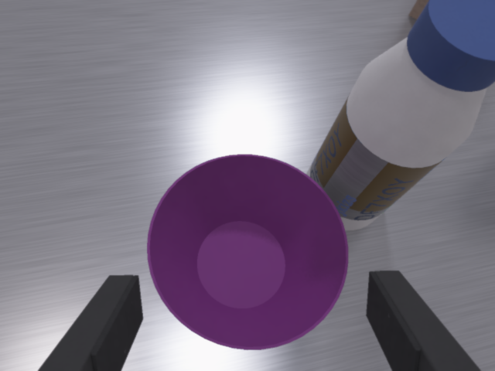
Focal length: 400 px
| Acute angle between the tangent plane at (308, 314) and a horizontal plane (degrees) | 63 deg |
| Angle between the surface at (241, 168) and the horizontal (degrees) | 64 deg |
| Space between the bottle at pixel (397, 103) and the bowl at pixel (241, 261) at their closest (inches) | 0.3 inches |
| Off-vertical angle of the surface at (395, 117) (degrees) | 22 deg |
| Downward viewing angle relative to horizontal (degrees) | 63 deg |
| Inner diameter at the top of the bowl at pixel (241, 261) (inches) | 3.1 inches |
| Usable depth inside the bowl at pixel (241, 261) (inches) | 1.3 inches |
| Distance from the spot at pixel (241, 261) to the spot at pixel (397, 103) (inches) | 4.0 inches |
